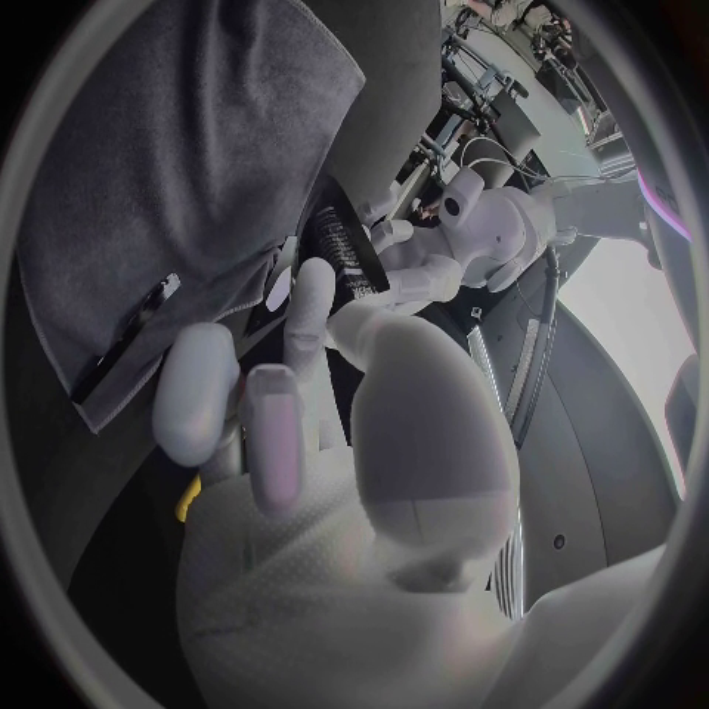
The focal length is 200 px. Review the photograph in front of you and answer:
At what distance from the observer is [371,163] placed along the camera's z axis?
0.333m

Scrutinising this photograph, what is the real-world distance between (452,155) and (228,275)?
1435 millimetres

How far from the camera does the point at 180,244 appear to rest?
119 mm

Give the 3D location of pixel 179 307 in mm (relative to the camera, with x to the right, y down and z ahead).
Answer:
(-171, -37, 153)

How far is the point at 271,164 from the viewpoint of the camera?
0.155 meters

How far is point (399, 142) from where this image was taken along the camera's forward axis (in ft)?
1.175

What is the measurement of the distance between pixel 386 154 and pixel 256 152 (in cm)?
35.0

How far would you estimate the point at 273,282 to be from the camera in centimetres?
31.1

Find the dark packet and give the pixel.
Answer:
[341,248]

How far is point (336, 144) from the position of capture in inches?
8.44

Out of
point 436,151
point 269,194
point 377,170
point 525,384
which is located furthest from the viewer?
point 436,151

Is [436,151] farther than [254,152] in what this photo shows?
Yes

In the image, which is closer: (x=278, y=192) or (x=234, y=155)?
(x=234, y=155)

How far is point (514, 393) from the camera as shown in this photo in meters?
0.558

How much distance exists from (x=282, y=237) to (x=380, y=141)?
252 mm

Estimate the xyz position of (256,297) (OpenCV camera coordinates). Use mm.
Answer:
(-132, -64, 257)

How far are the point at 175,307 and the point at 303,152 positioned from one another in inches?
7.53

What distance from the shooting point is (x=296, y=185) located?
20.5 cm
